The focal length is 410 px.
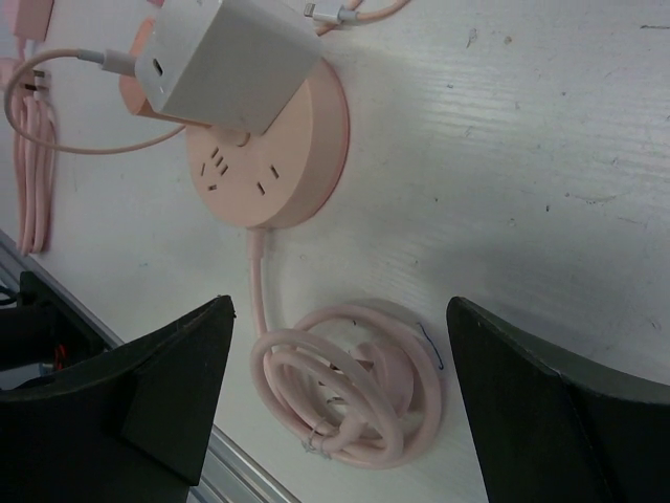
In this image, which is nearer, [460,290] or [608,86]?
[608,86]

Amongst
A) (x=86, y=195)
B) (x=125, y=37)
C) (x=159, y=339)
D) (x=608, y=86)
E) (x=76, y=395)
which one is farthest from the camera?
(x=86, y=195)

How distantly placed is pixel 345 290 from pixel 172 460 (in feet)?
0.431

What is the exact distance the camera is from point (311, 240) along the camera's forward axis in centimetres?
22.8

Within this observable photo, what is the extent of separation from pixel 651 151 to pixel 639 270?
0.040 meters

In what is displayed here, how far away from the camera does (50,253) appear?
0.460m

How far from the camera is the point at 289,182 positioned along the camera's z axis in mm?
197

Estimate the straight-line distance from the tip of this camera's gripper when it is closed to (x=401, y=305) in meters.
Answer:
0.057

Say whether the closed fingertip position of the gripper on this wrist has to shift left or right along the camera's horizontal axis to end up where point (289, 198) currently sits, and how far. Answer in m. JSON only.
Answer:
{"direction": "left", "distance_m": 0.025}

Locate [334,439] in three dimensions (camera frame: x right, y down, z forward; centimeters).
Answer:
(-0.4, 9.0, 20.4)

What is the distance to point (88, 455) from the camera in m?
0.065

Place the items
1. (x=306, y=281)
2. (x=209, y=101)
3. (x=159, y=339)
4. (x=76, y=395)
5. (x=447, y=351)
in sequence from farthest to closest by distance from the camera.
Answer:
(x=306, y=281) > (x=447, y=351) > (x=209, y=101) > (x=159, y=339) > (x=76, y=395)

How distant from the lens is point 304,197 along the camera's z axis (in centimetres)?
20.4

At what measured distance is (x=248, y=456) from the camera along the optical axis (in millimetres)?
278

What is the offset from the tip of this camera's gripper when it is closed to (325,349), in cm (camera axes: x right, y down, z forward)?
(-0.6, 2.0, 2.4)

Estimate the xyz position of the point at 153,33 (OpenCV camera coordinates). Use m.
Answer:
(-0.073, -0.087, 0.157)

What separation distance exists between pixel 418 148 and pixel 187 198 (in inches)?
7.13

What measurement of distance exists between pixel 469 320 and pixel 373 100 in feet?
0.401

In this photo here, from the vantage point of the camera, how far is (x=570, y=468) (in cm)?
7.0

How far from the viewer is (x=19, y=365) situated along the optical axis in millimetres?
410

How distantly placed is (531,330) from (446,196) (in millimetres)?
66

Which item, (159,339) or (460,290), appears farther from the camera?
(460,290)

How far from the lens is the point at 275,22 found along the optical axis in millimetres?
149

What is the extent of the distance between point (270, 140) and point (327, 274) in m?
0.075

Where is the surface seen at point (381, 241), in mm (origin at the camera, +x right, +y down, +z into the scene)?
(19, -8, 202)

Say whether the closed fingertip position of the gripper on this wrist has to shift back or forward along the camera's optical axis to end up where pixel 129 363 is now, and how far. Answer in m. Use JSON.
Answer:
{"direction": "back", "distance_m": 0.064}

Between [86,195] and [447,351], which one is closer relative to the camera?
[447,351]
